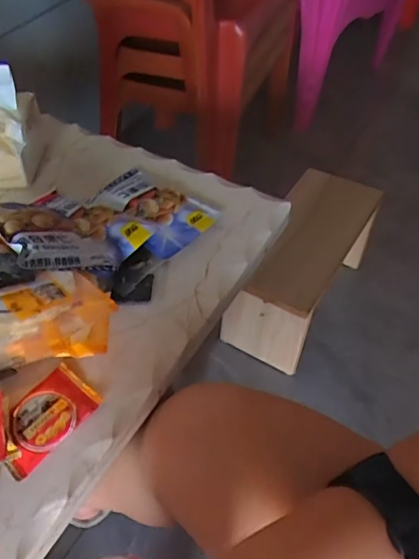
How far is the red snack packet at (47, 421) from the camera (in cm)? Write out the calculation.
Endpoints: (5, 464), (87, 382)
True size ≈ 8.5 cm
Size in pixels = √((87 − 5)² + (464 − 382)²) = 116 px
Focal length ≈ 500 px
Distance from the camera = focal length × true size ÷ size in pixels = 500 × 8.5 ÷ 116 = 36.6 cm
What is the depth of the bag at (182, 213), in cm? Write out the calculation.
Endpoints: (116, 178), (194, 240)
True size ≈ 10.0 cm
Size in pixels = √((194 − 116)² + (240 − 178)²) = 100 px
Distance from the camera = focal length × true size ÷ size in pixels = 500 × 10.0 ÷ 100 = 50.0 cm
